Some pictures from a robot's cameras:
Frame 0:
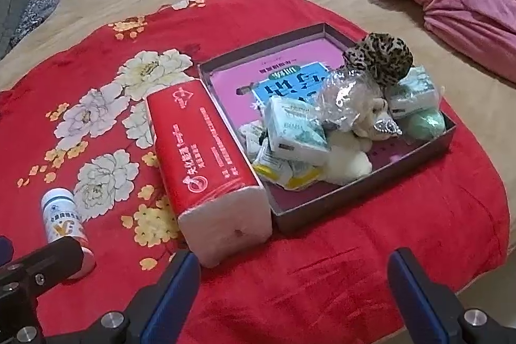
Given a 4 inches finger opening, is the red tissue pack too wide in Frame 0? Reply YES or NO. NO.
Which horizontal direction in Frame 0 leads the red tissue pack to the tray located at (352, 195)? Right.
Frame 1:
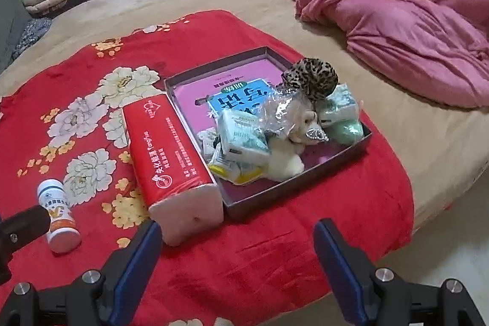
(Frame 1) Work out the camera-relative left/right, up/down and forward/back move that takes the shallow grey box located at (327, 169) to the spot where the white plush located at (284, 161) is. 2.4 inches left, 0.5 inches up, 0.8 inches back.
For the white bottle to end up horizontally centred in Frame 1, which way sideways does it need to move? Right.
